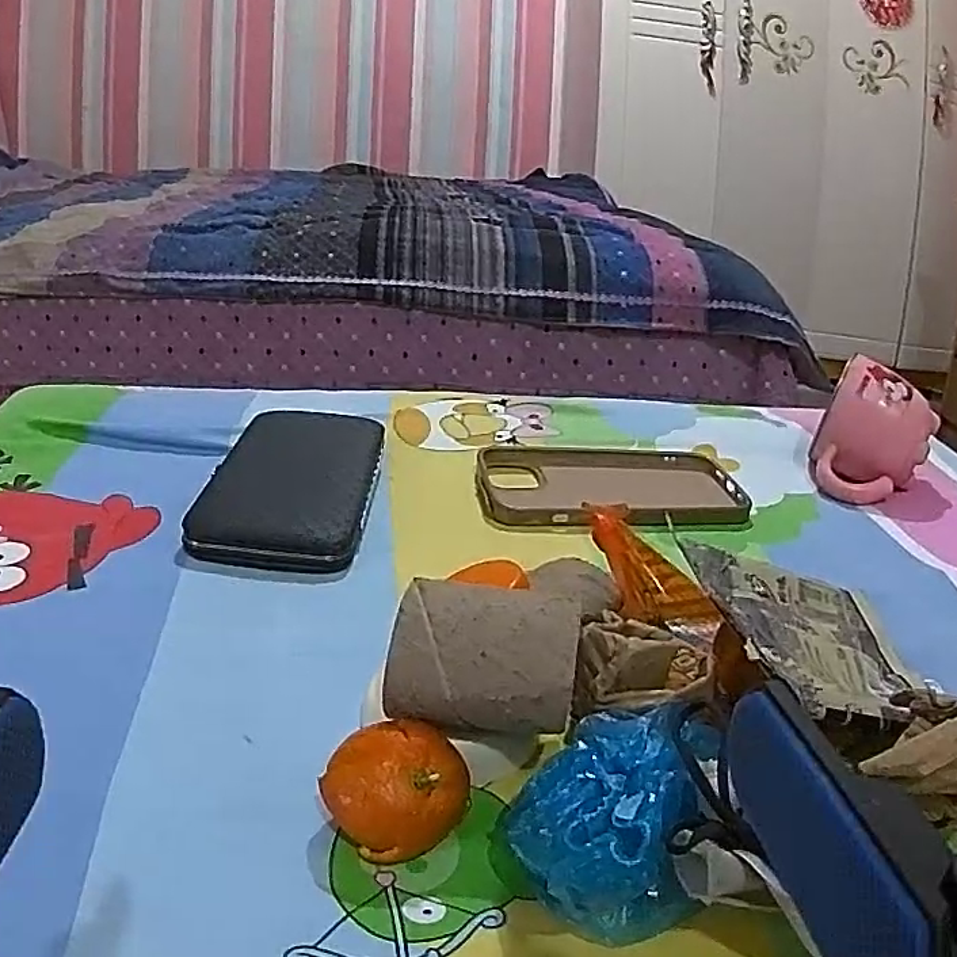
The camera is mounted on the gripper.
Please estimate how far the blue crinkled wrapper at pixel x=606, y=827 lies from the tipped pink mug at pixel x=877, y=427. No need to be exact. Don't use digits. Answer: Forty centimetres
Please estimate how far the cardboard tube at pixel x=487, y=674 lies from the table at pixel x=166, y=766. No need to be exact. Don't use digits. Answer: Eleven centimetres
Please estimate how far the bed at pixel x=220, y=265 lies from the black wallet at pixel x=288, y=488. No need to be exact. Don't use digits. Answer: Eighty-seven centimetres
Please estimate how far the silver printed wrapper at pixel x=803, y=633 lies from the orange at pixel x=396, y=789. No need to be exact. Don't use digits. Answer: Sixteen centimetres
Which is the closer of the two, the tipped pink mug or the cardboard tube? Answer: The cardboard tube
